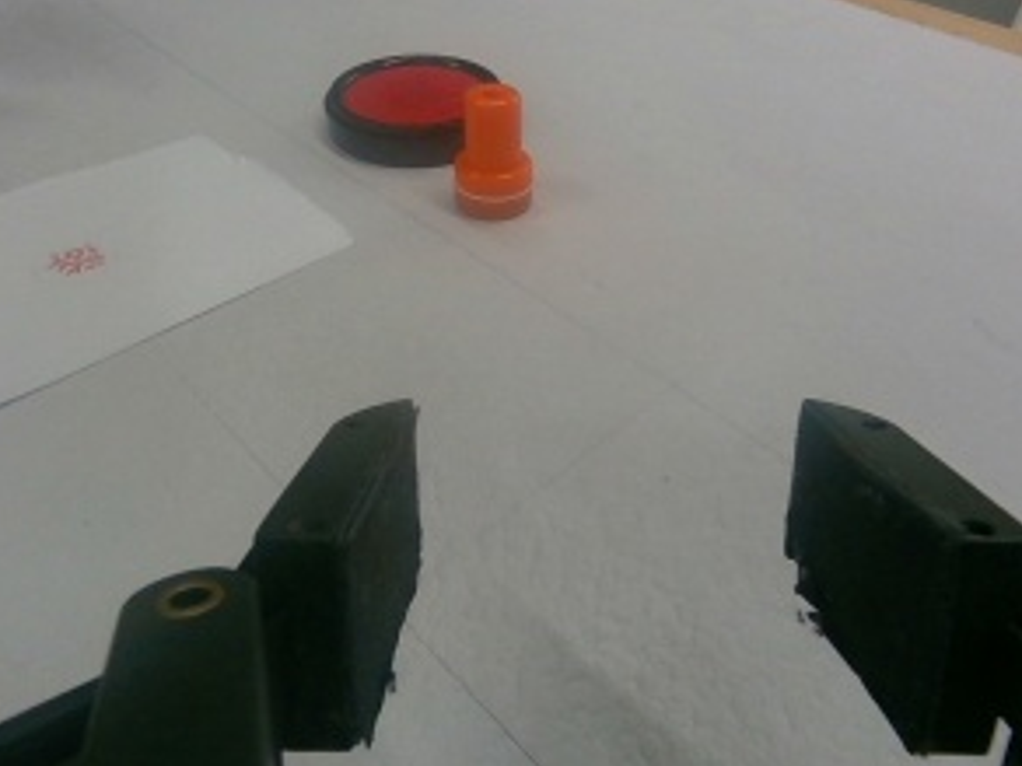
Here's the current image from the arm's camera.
Q: wondering how long the orange knob near (495, 166) is
Reply in plain English.
A: It measures roughly 4.0 centimeters.
Q: Could you tell me the width of the orange knob near (495, 166)? Reply in plain English.
A: I'd say 1.9 centimeters.
Q: How far does the orange knob near (495, 166) lie from the point of view of this shot? Reply in plain English.
A: The orange knob near (495, 166) sits about 24.0 centimeters away.
